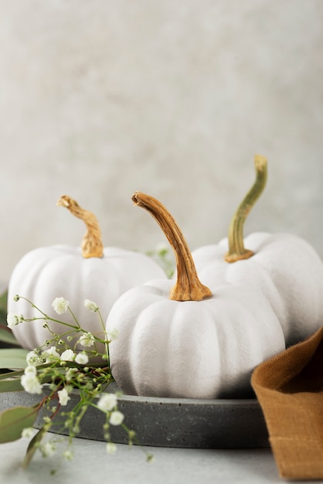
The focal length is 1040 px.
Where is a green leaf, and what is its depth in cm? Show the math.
Position in the image: (33, 447)
Edge pixels: (22, 467), (42, 427)
Span in pixels = √((42 - 22)² + (467 - 427)²) = 45 px
True span ≈ 2.1 cm
Depth = focal length × true span / span in pixels = 1040 × 2.1 / 45 = 48.5 cm
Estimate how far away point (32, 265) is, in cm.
64.5
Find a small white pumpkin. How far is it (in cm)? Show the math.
Position in the image: (188, 330)
Edge pixels: (127, 291), (252, 370)
Span in pixels = √((252 - 127)² + (370 - 291)²) = 148 px
True span ≈ 7.4 cm
Depth = focal length × true span / span in pixels = 1040 × 7.4 / 148 = 52.0 cm
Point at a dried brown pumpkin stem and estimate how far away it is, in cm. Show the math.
Position in the image: (180, 250)
Edge pixels: (148, 195), (198, 300)
Span in pixels = √((198 - 148)² + (300 - 195)²) = 116 px
True span ≈ 6.0 cm
Depth = focal length × true span / span in pixels = 1040 × 6.0 / 116 = 53.8 cm
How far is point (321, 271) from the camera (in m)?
0.618
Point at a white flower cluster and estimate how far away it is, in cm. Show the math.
Position in the image: (69, 373)
Edge pixels: (52, 303), (109, 453)
Span in pixels = √((109 - 52)² + (453 - 303)²) = 160 px
True span ≈ 8.0 cm
Depth = focal length × true span / span in pixels = 1040 × 8.0 / 160 = 52.0 cm
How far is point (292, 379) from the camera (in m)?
0.549
